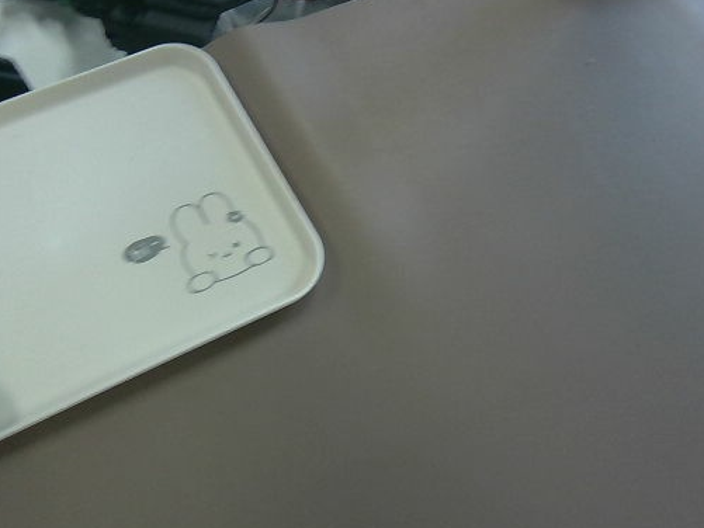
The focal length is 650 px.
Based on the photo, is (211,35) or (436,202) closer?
(436,202)

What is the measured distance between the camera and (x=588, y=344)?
425 mm

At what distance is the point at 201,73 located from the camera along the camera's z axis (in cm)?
47.8

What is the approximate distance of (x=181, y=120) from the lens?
46.3 centimetres

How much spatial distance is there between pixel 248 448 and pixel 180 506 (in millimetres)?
49

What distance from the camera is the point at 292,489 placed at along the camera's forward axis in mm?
378

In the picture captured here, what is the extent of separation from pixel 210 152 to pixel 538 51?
0.866 ft

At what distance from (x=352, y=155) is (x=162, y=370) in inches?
7.70

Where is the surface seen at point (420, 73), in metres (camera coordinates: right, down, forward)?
(0.052, -0.143, 0.495)

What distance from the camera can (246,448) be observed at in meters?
0.384

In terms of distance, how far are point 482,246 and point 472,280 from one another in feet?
0.085

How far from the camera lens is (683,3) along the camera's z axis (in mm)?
540

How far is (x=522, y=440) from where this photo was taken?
15.70 inches

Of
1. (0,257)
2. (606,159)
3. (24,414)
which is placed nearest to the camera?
(24,414)

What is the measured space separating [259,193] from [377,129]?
9.9cm

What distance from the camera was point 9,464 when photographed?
0.370 metres

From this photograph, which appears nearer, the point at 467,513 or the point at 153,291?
the point at 467,513

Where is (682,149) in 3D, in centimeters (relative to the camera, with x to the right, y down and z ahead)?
(24.1, -8.4, 48.6)

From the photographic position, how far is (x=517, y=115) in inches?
19.18

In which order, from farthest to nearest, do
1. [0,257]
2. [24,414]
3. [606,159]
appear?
[606,159] → [0,257] → [24,414]

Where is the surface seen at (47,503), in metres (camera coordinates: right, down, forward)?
(-0.173, 0.136, 0.364)

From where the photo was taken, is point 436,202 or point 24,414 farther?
point 436,202

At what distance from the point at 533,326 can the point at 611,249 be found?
0.082m
